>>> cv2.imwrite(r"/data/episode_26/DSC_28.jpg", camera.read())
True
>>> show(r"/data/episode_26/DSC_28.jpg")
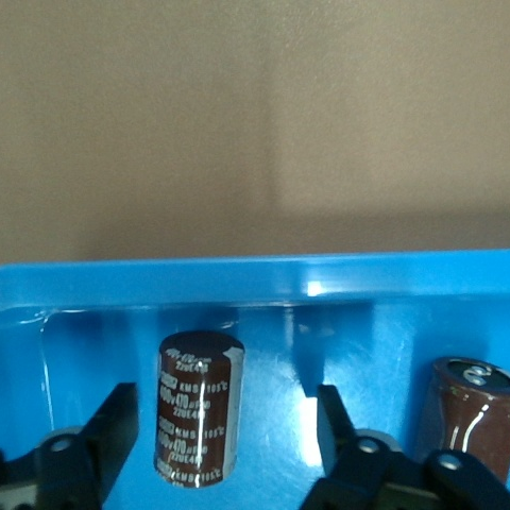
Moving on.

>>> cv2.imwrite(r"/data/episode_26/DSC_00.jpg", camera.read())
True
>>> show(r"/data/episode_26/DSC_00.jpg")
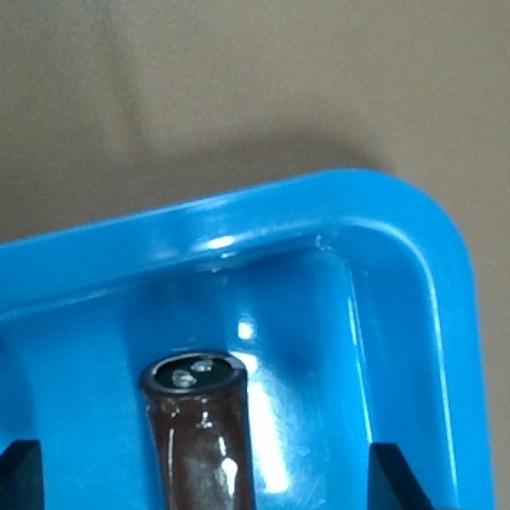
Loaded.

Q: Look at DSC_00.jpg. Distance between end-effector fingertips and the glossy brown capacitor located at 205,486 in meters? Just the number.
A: 0.022
